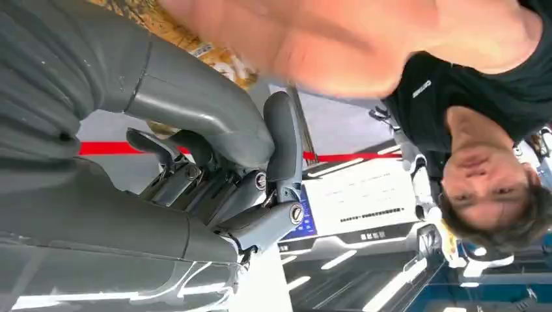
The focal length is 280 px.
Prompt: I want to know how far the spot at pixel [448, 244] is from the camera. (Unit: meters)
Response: 1.45 metres or so.

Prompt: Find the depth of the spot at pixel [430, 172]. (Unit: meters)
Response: 1.44 metres from the camera.

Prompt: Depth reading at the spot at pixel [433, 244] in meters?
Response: Roughly 4.05 metres from the viewpoint.

